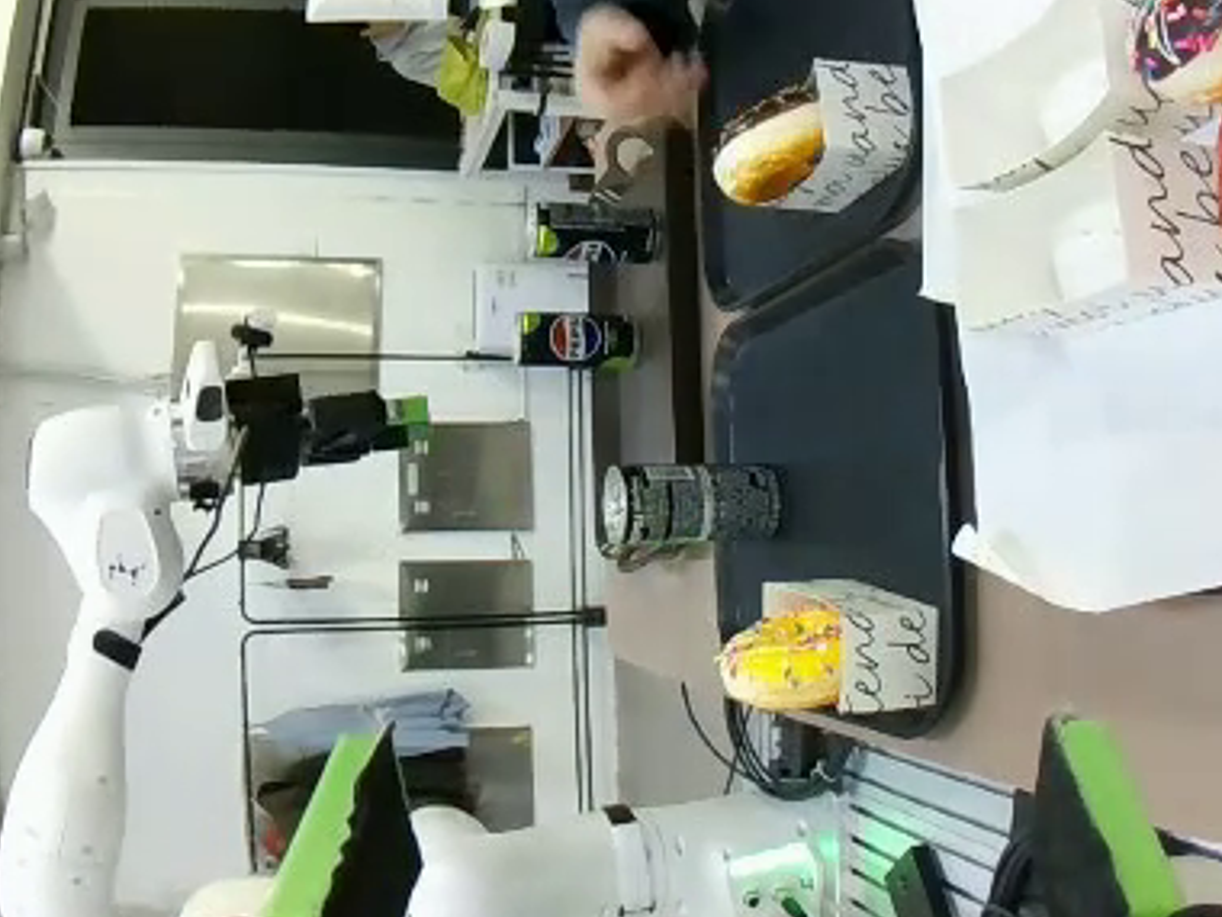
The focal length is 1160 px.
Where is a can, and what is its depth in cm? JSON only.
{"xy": [580, 233], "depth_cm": 101.7}
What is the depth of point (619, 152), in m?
1.18
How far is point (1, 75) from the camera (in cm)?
309.5
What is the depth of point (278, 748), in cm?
340.5
